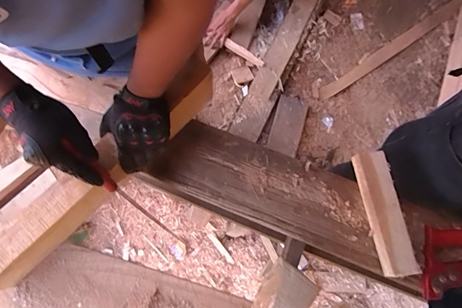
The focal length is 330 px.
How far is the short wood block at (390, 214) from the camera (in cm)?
64.1
